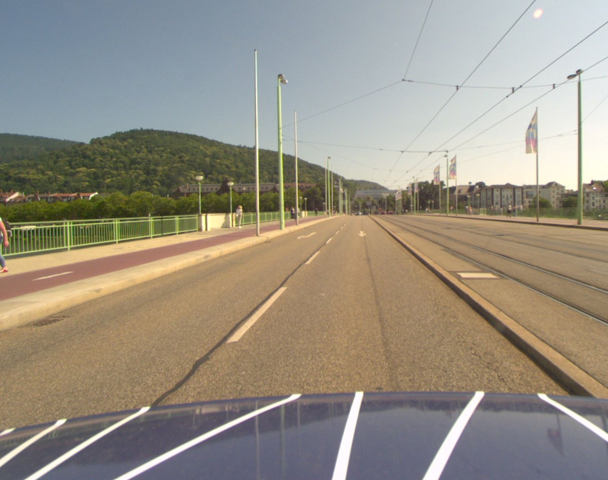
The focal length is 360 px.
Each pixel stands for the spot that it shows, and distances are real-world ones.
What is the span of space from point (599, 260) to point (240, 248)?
1230 centimetres

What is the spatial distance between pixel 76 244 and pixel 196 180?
1016 centimetres

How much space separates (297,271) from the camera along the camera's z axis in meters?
9.79

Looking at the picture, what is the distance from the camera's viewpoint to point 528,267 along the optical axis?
26.6ft

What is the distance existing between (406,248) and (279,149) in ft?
48.9

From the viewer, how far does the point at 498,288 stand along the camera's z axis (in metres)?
6.23

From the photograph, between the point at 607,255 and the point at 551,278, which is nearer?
the point at 551,278

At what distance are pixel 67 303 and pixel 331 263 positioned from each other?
6.21m

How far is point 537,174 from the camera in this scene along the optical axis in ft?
90.3

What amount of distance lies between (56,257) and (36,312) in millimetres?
7684

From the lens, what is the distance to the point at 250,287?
8.20 metres

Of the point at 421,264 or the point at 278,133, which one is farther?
the point at 278,133

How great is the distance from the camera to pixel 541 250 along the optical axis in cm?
1098

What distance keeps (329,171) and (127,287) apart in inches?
2231

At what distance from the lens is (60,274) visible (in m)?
9.93

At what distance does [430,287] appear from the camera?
6936mm

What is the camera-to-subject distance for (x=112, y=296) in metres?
7.79

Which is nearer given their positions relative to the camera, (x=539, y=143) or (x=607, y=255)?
(x=607, y=255)

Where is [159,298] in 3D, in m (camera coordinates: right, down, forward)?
(-2.76, 1.13, 7.70)

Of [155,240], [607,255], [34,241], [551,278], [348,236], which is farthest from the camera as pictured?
[348,236]

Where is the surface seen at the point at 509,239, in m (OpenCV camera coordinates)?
(9.14, 0.03, 14.51)

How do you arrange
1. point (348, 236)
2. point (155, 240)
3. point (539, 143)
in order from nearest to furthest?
1. point (155, 240)
2. point (348, 236)
3. point (539, 143)

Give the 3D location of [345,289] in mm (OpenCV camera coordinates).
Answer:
(920, 1014, 7492)
